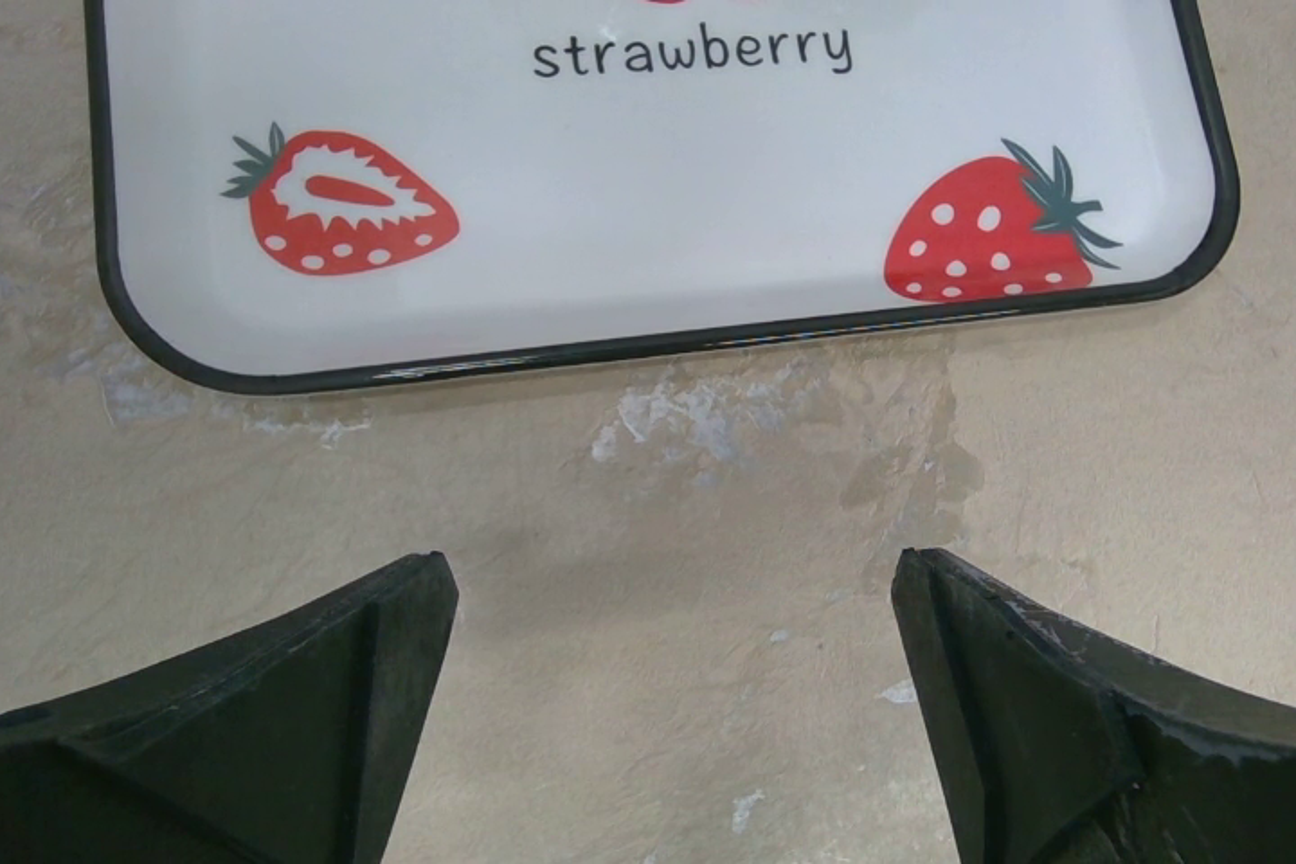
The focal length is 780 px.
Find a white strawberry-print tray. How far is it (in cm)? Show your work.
Location: (432, 188)
Edges: (98, 197), (1237, 197)
Span in pixels = 1237 - 98 = 1139 px
True span ≈ 35.2 cm
Distance from the camera = focal length * true span / span in pixels = 780 * 35.2 / 1139 = 24.1 cm
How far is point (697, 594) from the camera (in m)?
0.24
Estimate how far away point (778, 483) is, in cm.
24.4
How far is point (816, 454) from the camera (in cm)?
24.7
